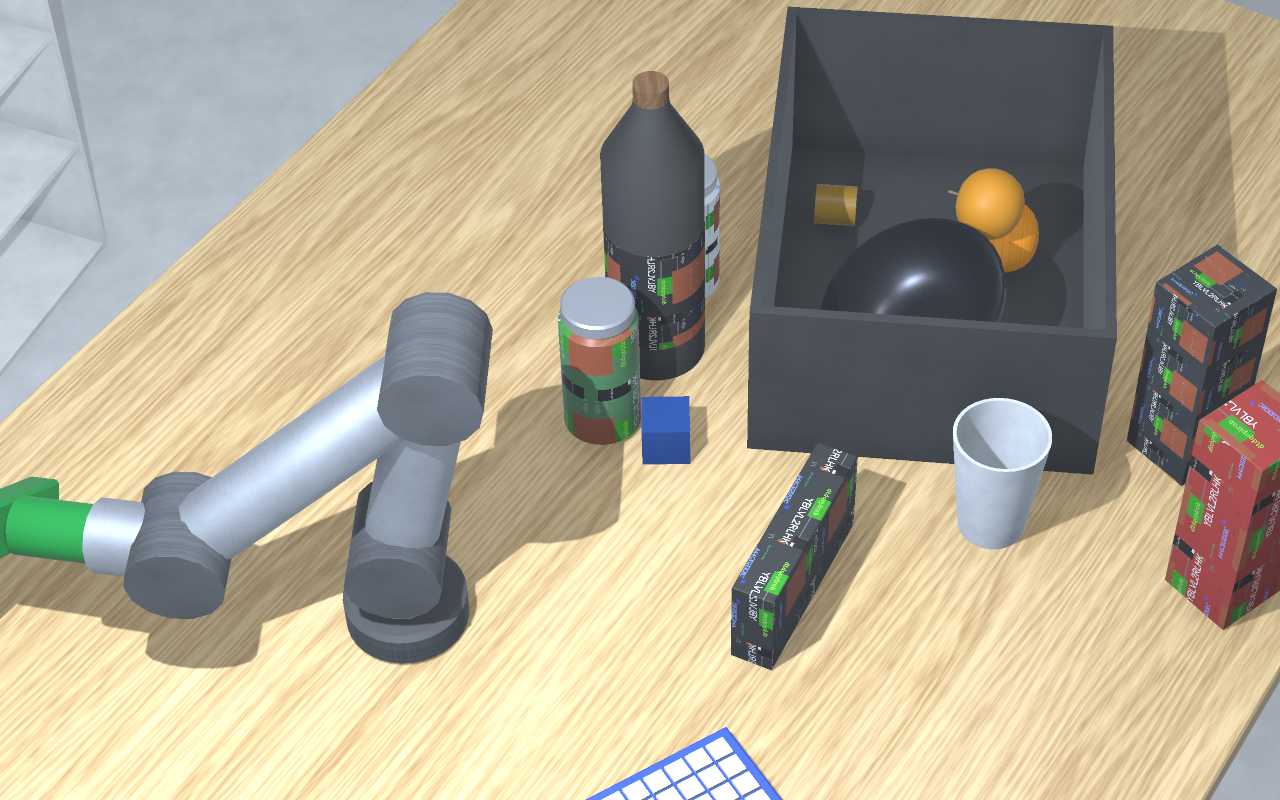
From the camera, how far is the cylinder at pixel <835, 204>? 2.36 metres
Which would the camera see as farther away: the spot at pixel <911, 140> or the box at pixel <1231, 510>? The spot at pixel <911, 140>
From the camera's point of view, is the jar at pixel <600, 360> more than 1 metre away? Yep
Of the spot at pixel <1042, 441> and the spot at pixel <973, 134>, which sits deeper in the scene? The spot at pixel <973, 134>
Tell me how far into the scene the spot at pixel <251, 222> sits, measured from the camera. 2.41 metres
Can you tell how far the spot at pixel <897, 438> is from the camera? 2.17 metres
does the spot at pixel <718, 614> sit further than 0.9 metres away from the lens Yep
